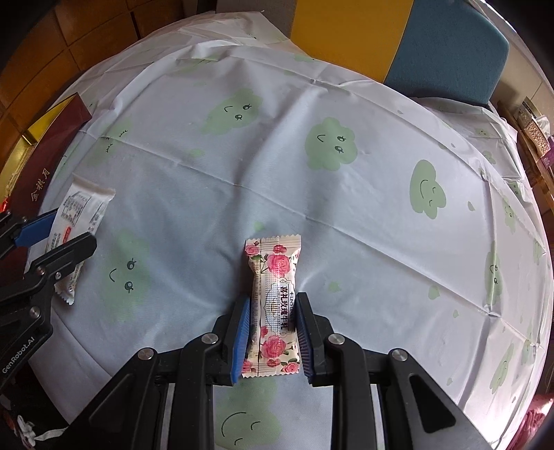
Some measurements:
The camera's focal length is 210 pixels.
> i need the depth for point (362, 161)
In cm, please.
15.4 centimeters
> which is nearer, point (205, 119) or point (164, 233)
point (164, 233)
> What distance is point (246, 342) from the camera at? In cm, please.
9.2 centimeters
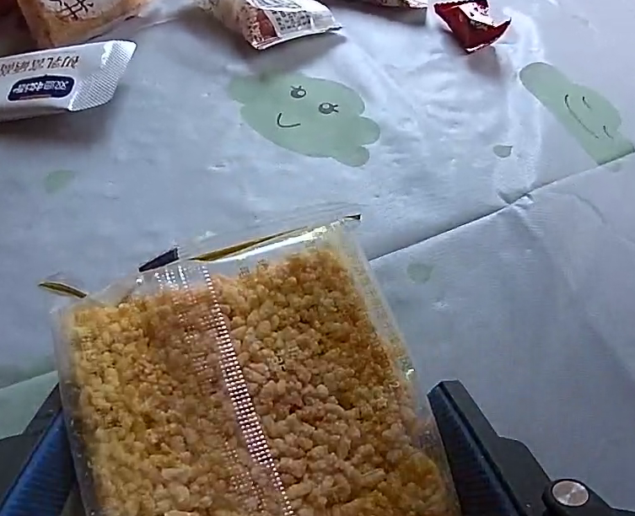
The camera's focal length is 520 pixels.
> i need the depth for point (609, 332)
In cm, please.
13.9 centimeters
> which is nearer, point (420, 330) or point (212, 341)
point (212, 341)
> What distance is point (169, 78) from the camera at? In cm, please.
20.1 centimeters
